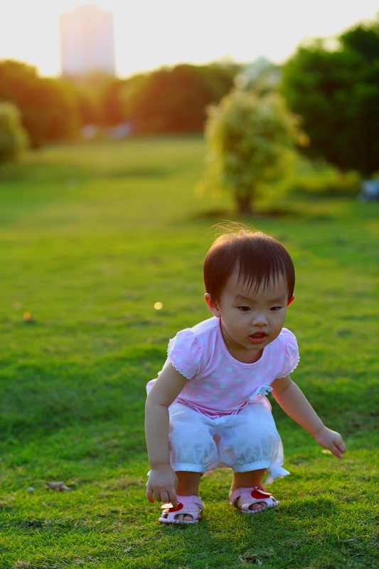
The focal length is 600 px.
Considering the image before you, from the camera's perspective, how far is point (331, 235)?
9.70 metres

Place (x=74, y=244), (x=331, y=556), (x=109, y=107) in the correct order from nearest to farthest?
(x=331, y=556), (x=74, y=244), (x=109, y=107)

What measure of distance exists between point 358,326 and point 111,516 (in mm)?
3051

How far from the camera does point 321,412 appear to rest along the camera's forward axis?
3523 millimetres

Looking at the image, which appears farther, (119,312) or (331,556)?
(119,312)

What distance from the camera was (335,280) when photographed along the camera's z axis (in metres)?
6.51

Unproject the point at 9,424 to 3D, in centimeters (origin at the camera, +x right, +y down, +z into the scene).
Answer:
(-103, 81, 342)

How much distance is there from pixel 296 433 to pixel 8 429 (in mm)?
1627

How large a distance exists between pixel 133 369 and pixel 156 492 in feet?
6.01

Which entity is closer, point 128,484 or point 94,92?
point 128,484

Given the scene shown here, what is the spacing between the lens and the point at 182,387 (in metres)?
2.27

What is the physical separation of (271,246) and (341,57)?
1595cm

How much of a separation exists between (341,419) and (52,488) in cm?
167

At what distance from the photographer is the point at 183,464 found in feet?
7.39

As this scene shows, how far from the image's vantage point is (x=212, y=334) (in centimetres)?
231

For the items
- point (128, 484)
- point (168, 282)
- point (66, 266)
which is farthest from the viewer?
point (66, 266)

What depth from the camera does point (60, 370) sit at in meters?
3.98

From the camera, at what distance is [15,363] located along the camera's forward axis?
13.4ft

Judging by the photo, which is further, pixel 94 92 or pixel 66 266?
pixel 94 92

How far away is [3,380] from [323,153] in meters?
14.7

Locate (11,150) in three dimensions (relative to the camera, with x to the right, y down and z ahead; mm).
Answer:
(-7408, -5563, 24703)

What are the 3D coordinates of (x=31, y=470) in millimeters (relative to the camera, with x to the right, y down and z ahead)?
(-779, 917, 2936)

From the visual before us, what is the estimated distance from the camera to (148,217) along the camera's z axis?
1346 centimetres
